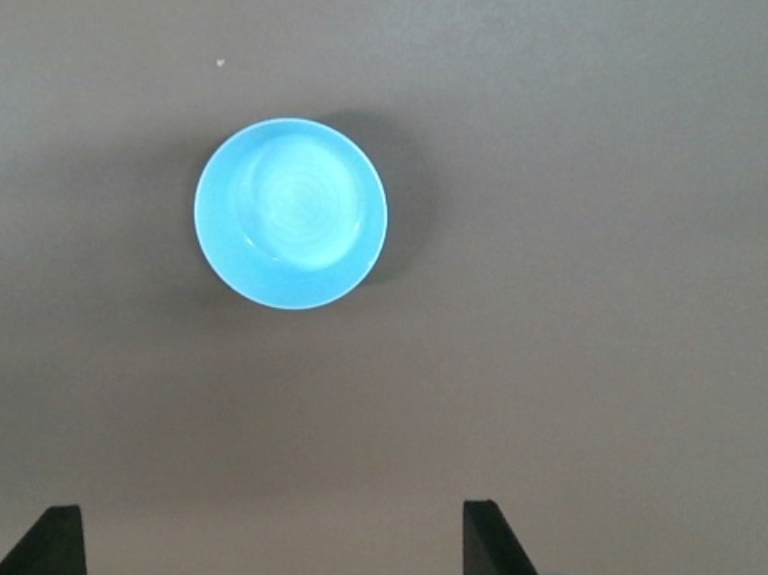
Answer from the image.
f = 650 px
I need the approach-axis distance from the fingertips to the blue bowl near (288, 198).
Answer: 28.0 cm.
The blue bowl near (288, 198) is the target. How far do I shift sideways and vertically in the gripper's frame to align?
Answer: Left 0.5 cm and up 8.3 cm.
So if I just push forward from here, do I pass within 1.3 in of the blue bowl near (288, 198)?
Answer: No.
